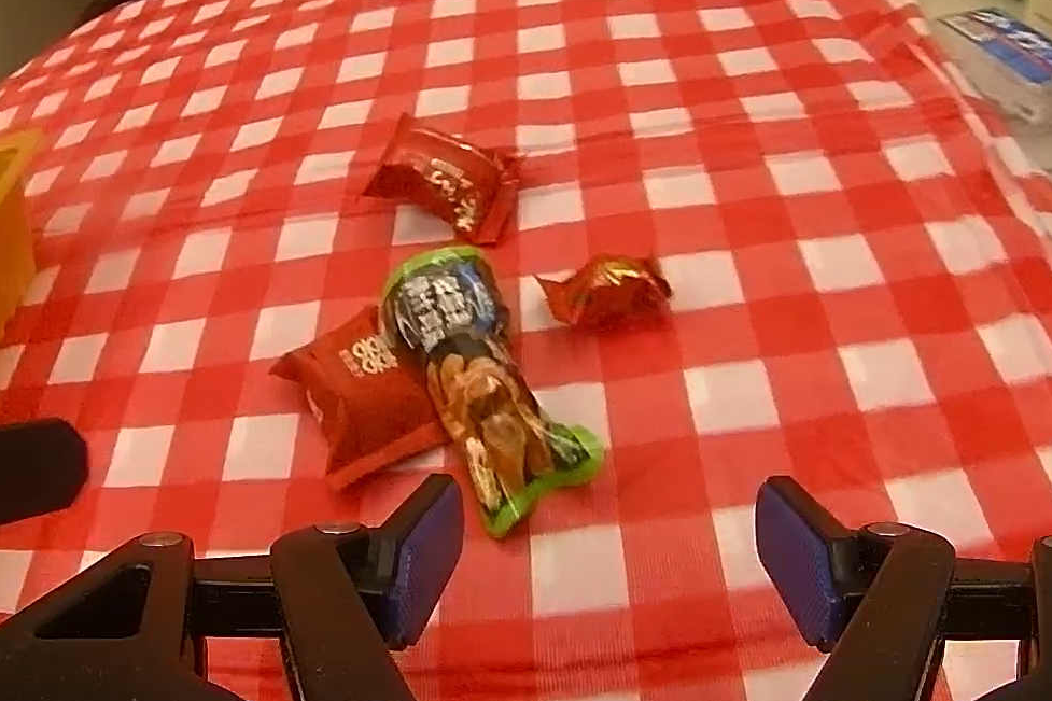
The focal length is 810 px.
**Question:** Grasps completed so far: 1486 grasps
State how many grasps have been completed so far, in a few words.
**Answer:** 1486 grasps

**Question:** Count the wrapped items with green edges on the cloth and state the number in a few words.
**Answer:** just one

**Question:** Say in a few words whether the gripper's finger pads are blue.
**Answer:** yes, they are

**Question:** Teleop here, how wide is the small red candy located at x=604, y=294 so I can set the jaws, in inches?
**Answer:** 1.0 in.

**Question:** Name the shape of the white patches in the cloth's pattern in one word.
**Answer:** square

